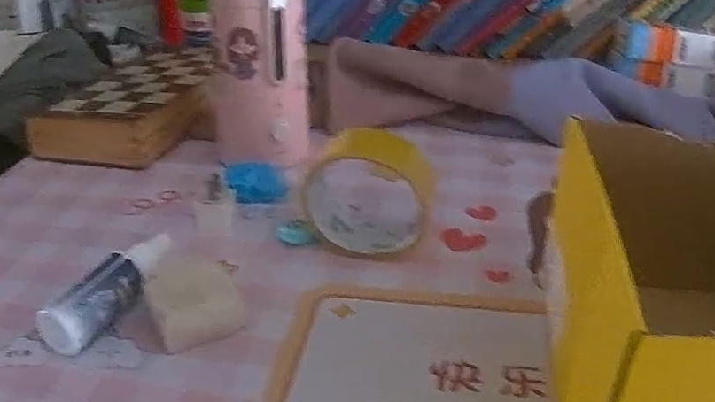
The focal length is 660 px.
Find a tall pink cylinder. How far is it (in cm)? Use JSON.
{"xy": [258, 22], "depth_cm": 50.8}
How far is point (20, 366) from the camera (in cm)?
35.3
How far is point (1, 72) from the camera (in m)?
0.606
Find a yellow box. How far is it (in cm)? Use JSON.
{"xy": [672, 238], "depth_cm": 42.5}
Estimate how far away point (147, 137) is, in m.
0.576
